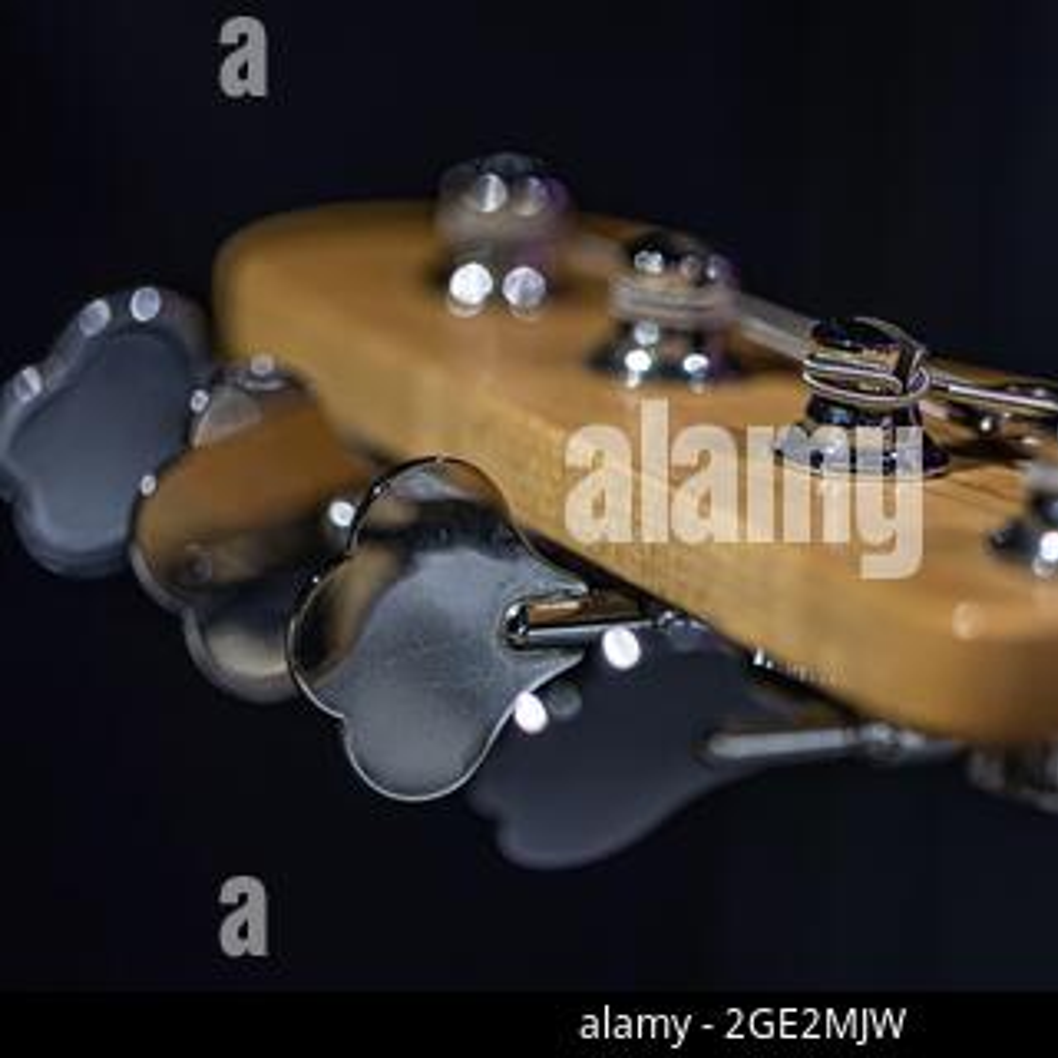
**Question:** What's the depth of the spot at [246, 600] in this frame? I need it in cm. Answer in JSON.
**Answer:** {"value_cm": 51.6}

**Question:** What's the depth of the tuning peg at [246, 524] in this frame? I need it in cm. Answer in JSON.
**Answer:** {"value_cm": 51.8}

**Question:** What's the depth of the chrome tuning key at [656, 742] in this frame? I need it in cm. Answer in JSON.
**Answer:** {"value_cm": 56.6}

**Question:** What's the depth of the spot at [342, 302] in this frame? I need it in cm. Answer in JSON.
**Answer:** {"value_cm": 54.4}

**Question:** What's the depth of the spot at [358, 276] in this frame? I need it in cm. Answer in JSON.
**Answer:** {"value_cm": 55.8}

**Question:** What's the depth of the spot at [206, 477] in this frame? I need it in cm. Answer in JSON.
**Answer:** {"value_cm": 51.4}

